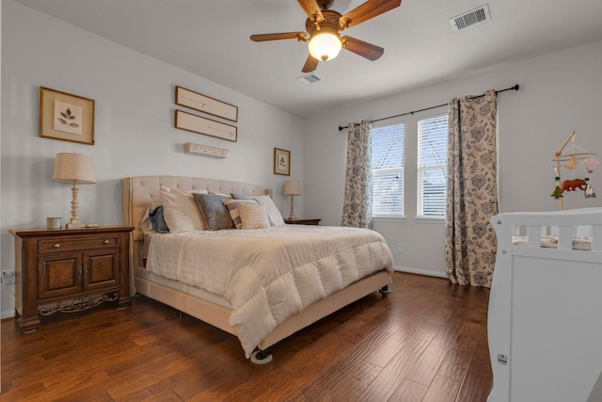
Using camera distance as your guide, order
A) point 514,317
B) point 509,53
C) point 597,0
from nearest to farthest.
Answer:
point 514,317 < point 597,0 < point 509,53

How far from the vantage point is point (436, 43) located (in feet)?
9.32

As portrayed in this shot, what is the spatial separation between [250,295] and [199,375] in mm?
498

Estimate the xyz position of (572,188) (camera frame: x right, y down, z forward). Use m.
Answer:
(2.28, -0.10, 2.34)

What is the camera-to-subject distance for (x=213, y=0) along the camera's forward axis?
229 cm

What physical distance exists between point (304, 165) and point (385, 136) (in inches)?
63.9

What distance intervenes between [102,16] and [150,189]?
1.64 metres

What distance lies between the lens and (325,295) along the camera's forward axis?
208 cm

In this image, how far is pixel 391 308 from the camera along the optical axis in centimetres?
262

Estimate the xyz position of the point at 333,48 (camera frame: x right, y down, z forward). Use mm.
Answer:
(238, -1119, 2045)

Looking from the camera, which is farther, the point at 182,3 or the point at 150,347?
the point at 182,3

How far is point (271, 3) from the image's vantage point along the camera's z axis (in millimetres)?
2291

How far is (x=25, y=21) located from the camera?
94.2 inches

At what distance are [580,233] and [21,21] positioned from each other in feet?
14.9

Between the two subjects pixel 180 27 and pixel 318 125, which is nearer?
pixel 180 27

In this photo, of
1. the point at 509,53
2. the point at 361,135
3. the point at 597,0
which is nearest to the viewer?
the point at 597,0

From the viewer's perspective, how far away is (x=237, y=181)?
4129 mm

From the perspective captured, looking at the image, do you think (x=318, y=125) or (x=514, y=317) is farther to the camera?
(x=318, y=125)

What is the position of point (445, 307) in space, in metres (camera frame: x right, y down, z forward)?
(1.36, 1.00, 2.63)

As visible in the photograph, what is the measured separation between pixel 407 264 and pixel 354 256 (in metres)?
1.91

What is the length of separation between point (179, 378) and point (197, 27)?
2863mm

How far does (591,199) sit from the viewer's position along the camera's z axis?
284 cm

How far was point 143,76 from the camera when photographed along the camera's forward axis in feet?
10.2
